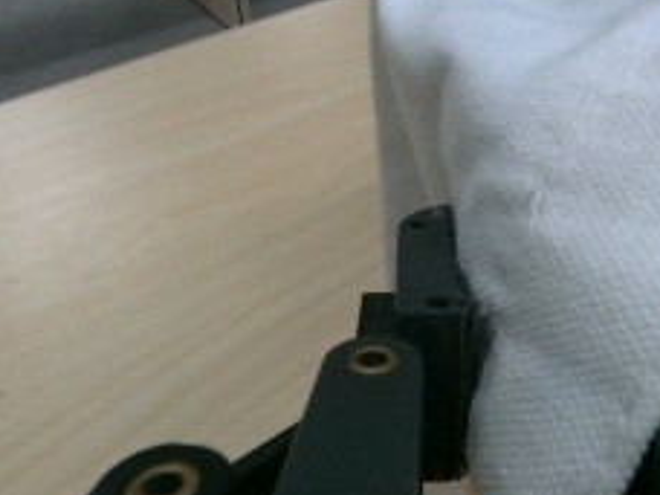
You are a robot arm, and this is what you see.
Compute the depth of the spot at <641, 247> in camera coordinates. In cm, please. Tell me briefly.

Estimated at 6.9 cm.

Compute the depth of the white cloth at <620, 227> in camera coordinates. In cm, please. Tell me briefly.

Estimated at 7.2 cm.

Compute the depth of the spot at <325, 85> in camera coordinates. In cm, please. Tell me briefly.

Estimated at 41.5 cm.

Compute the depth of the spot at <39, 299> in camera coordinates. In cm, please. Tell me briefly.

Estimated at 30.2 cm.

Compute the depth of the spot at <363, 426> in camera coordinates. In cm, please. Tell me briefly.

Estimated at 6.3 cm.

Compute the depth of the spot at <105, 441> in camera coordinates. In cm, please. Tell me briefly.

Estimated at 25.0 cm.

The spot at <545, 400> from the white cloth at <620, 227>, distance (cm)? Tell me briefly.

Estimated: 2.3 cm.

